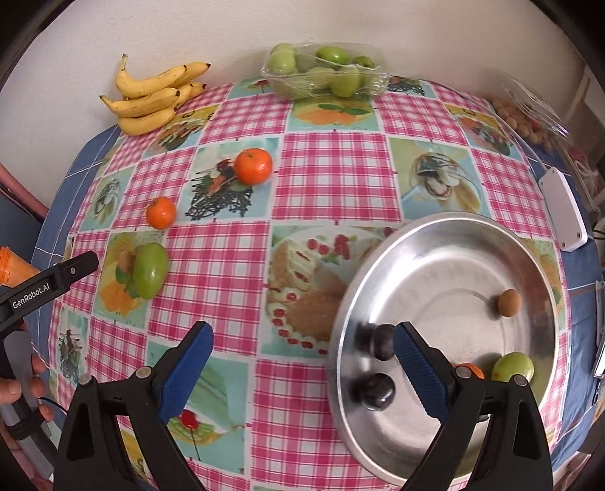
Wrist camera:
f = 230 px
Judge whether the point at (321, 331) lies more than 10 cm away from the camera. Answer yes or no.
yes
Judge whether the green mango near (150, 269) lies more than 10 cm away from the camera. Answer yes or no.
yes
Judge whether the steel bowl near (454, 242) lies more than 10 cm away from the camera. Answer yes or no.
yes
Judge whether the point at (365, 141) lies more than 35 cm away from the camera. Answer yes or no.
no
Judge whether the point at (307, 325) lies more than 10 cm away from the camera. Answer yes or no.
yes
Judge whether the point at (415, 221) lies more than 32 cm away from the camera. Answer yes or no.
no
